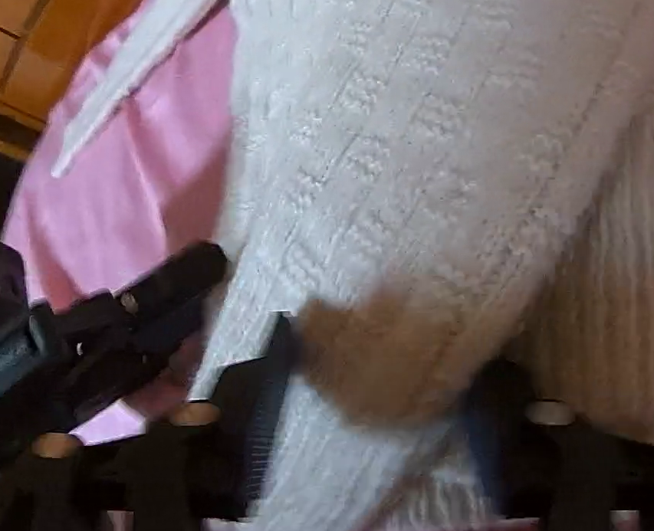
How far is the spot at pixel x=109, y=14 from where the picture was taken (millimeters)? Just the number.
624
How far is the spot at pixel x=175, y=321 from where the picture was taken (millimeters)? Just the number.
218
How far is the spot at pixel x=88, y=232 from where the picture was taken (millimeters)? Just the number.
450
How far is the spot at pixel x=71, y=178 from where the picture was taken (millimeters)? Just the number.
532
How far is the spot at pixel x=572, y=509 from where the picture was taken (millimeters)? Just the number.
57
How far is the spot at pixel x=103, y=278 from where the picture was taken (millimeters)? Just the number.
401
